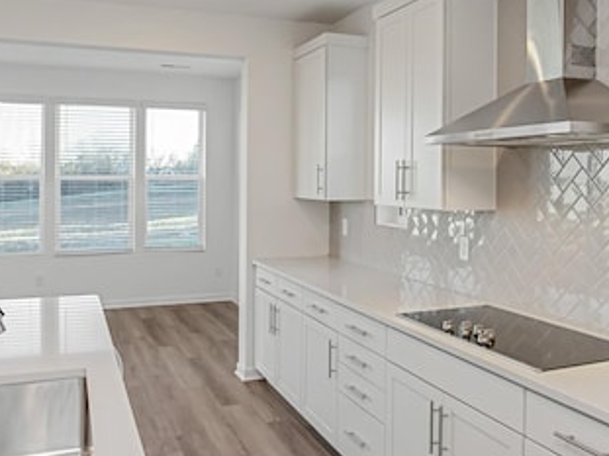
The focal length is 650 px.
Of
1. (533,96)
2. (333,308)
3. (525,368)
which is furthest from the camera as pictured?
(333,308)

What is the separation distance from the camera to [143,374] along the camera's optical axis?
16.3ft

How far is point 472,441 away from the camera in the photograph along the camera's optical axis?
2.28 meters

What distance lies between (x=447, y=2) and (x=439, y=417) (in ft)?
5.88

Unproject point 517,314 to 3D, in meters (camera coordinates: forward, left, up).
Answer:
(2.85, -0.94, -0.37)

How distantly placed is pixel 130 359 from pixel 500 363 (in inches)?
154

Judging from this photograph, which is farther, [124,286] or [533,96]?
[124,286]

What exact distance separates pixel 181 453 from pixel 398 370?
1455 millimetres

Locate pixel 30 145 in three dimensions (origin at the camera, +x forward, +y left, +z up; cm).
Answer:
(696, 290, 89)

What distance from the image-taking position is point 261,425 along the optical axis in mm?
3965

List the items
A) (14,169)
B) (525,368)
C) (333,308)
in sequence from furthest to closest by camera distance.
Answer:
(14,169) → (333,308) → (525,368)

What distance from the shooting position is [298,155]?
4707mm

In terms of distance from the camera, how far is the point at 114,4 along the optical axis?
4.24 metres

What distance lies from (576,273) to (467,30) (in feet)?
3.94

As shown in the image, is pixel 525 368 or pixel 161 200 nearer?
pixel 525 368

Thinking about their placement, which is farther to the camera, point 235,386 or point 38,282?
point 38,282

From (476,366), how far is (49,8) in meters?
3.45

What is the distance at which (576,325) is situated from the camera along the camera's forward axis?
2.57 m

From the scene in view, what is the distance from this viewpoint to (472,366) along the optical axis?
2.26 metres

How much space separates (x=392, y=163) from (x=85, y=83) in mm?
4719

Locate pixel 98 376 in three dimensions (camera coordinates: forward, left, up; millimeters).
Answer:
(1969, 596, -427)

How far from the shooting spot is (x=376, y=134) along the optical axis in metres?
3.58

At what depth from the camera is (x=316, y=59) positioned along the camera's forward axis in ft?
14.2
